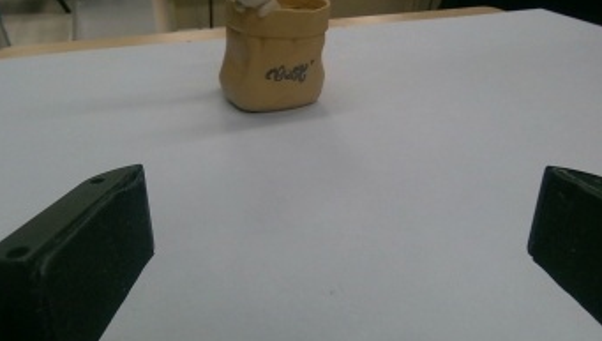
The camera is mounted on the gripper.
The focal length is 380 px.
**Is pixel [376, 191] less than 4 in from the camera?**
no

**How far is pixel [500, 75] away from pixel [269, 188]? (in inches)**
12.1 in

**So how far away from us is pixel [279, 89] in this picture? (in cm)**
28.9 cm

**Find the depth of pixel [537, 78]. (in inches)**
15.8 in

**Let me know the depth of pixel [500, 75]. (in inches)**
15.9 in

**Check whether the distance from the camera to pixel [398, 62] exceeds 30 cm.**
yes

